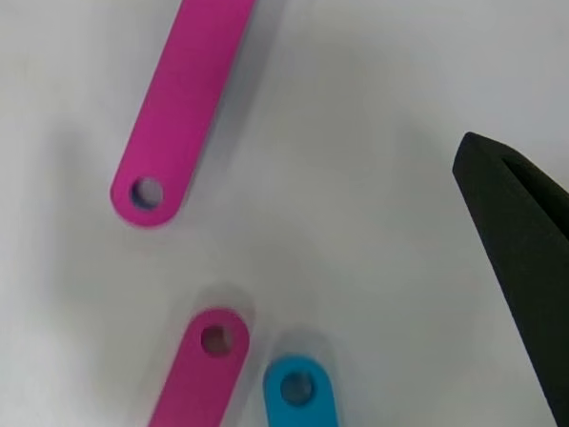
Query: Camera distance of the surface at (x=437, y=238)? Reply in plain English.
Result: That's 191 mm.
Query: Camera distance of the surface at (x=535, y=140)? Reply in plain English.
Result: That's 200 mm.
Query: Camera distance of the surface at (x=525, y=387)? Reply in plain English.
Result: That's 190 mm.
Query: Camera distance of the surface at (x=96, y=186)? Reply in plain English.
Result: That's 176 mm.
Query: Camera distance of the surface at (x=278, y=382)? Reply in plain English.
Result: That's 171 mm.
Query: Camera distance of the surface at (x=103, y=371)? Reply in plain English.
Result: That's 170 mm.
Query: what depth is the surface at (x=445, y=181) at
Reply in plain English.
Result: About 194 mm.
